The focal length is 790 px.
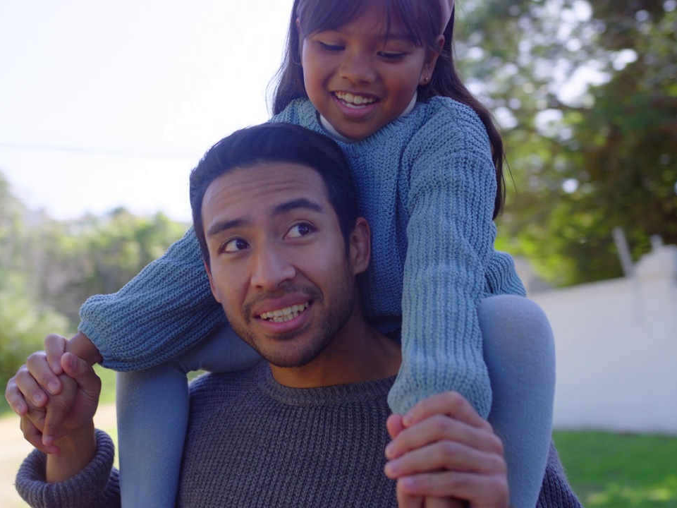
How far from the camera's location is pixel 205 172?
1.77 m

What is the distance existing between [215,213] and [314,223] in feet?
0.71

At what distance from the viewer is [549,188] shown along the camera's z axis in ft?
35.8

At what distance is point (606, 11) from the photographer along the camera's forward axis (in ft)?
29.0

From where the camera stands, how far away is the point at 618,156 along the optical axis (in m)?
9.60

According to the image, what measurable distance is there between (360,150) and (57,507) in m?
1.07

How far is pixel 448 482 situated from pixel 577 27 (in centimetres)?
900

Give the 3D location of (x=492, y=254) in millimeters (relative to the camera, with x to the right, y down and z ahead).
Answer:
(320, 1, 1655)

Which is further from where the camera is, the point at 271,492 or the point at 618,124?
the point at 618,124

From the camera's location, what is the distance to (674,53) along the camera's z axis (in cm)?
865

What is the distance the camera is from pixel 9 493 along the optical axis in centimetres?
714

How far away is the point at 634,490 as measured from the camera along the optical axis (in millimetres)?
5986

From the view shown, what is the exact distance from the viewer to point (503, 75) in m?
9.61

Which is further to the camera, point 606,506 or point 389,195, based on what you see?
point 606,506

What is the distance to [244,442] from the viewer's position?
5.87 feet

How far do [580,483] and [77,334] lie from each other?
543cm

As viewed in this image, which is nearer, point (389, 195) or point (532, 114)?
point (389, 195)

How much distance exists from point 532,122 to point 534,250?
450 cm

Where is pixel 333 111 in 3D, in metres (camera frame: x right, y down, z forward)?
(-0.01, -0.34, 1.88)

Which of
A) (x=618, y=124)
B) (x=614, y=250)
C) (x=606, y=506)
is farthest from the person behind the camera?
(x=614, y=250)

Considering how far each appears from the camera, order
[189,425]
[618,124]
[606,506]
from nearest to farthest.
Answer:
1. [189,425]
2. [606,506]
3. [618,124]

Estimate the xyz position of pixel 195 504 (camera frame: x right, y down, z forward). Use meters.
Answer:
(-0.32, 0.56, 1.76)

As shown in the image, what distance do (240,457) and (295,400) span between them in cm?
17
